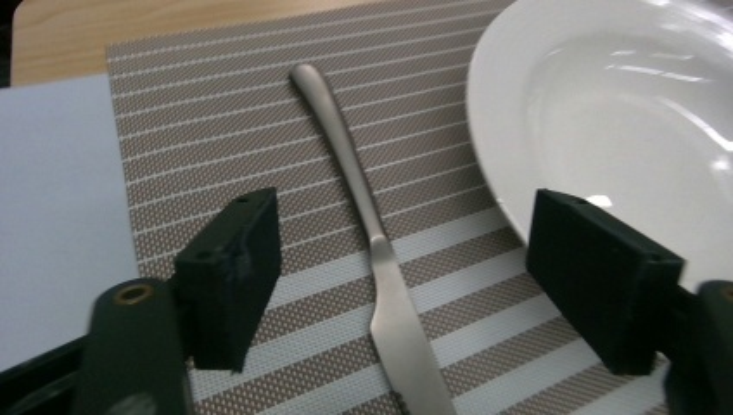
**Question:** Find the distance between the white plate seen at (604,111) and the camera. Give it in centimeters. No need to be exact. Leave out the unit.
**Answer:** 21

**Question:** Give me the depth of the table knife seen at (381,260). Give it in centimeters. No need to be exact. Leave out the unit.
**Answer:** 16

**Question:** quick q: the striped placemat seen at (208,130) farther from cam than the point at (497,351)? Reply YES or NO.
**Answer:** YES

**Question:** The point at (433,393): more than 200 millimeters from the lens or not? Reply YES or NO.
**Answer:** NO

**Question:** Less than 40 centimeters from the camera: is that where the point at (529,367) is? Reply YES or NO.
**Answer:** YES

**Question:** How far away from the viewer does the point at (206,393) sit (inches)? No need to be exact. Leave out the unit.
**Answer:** 5

